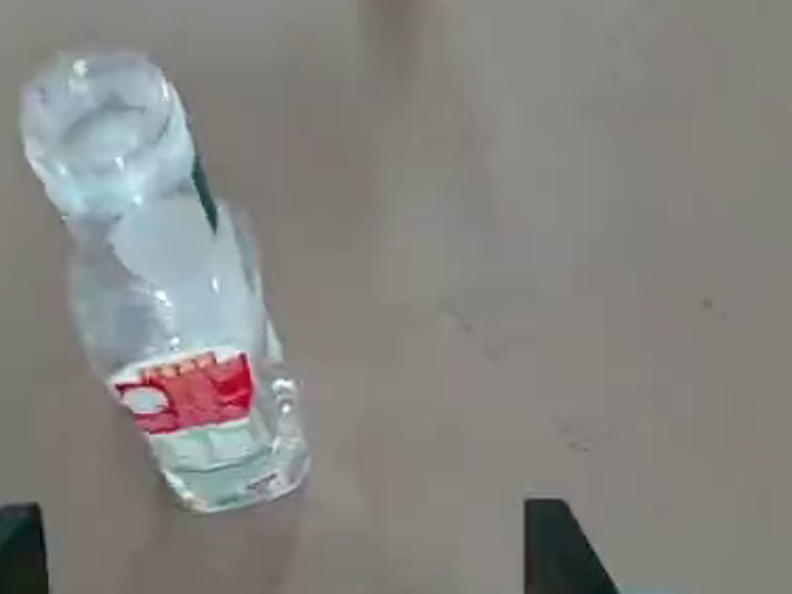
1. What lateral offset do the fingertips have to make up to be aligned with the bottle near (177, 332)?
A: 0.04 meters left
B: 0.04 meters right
A: 0.04 meters left
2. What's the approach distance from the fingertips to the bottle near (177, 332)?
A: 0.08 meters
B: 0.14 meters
A: 0.08 meters
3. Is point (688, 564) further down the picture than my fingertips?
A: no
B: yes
B: yes
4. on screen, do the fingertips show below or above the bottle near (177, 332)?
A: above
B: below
B: below
